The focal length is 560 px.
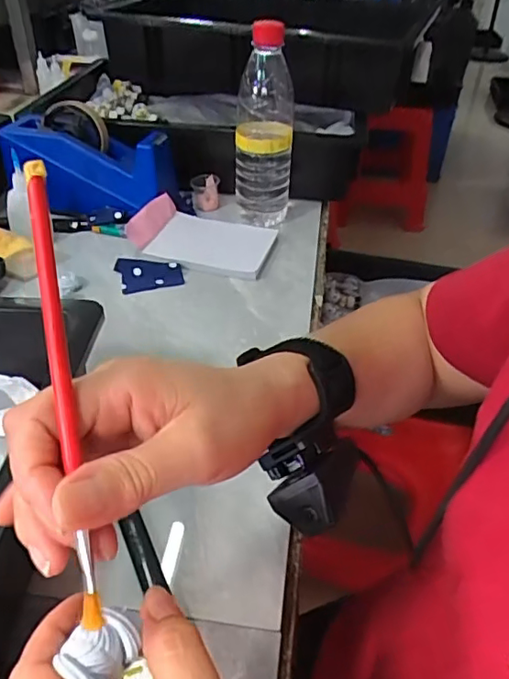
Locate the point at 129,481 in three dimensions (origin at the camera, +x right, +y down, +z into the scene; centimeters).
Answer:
(-4.4, 5.0, 20.0)

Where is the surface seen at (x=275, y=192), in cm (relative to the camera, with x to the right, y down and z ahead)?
(2.5, -17.7, 66.3)

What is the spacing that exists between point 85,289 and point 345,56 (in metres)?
0.40

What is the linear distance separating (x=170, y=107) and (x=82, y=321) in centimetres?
51.5

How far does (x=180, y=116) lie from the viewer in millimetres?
788

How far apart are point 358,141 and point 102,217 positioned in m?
0.32

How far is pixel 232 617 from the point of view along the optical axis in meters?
0.33

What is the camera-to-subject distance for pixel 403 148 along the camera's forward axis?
6.022 feet

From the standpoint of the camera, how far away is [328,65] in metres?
0.64

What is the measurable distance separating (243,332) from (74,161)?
28.9 centimetres

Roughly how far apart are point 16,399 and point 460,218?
7.841ft

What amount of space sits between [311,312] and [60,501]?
39.8 centimetres

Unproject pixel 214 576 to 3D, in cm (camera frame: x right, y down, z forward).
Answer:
(-2.5, 14.5, 34.7)

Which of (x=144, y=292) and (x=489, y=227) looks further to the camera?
(x=489, y=227)

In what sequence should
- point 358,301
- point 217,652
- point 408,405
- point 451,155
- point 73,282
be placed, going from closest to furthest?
point 217,652
point 408,405
point 73,282
point 358,301
point 451,155

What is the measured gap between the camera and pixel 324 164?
66.8cm

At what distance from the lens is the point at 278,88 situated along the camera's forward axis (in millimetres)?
597

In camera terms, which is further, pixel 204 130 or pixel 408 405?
pixel 204 130

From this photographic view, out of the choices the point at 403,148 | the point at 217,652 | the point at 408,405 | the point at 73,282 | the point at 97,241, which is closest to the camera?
the point at 217,652

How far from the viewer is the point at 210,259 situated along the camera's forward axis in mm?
604

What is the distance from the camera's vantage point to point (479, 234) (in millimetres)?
2456

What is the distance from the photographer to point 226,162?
0.71 m

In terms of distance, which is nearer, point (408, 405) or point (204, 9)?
point (408, 405)
